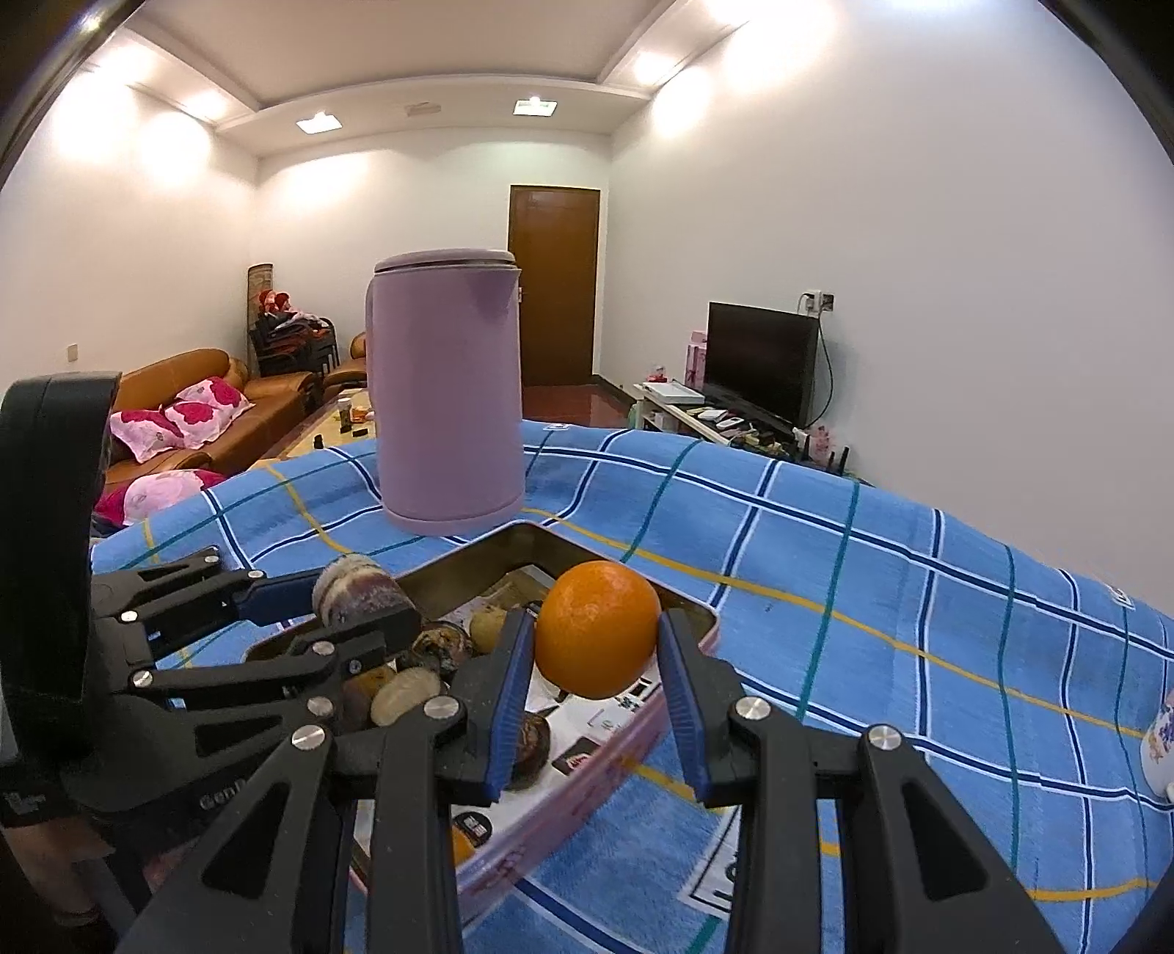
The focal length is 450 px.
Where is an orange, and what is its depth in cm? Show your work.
Pixel: (596, 617)
Edges: (565, 689), (629, 568)
Apparent size = √((629 - 565)² + (689 - 568)²) = 137 px
Actual size ≈ 3.8 cm
Distance from the camera = focal length · actual size / apparent size = 450 · 3.8 / 137 = 12.5 cm
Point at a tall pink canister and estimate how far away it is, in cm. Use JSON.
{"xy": [442, 312], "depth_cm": 29.0}
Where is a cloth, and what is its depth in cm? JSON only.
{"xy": [915, 607], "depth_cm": 25.8}
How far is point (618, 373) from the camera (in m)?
3.858
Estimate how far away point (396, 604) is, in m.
0.154
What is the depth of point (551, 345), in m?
4.198
